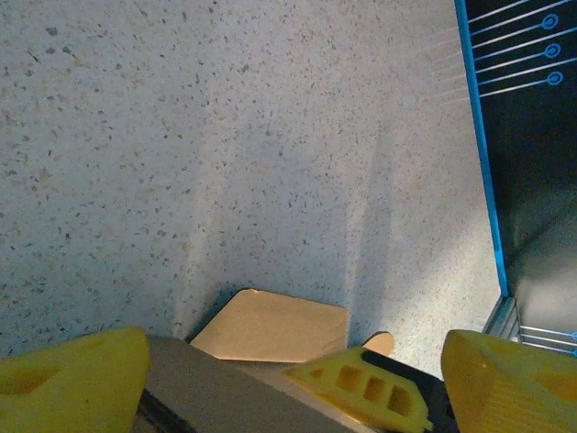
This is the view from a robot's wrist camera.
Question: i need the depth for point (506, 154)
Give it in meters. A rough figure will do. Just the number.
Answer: 0.57

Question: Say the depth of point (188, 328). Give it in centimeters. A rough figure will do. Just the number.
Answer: 20

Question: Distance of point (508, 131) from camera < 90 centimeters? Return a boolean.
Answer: True

